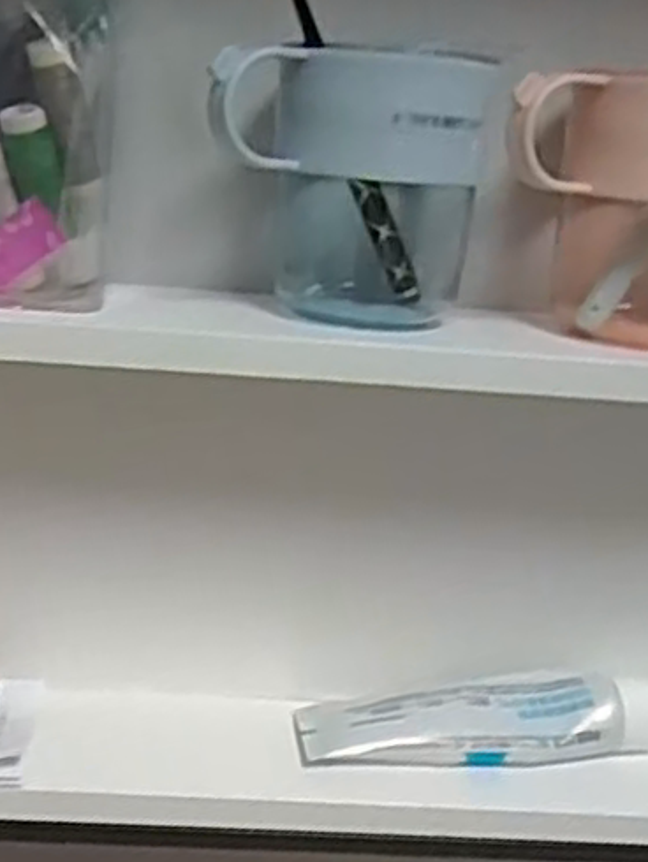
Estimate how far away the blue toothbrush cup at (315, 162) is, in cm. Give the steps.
Edges: (209, 101), (496, 101)
Real size ≈ 11.2 cm
Size in the image = 496 − 209 = 287 px
Focal length ≈ 1130 px
Distance = focal length × real size / size in the image = 1130 × 11.2 / 287 = 44.1 cm
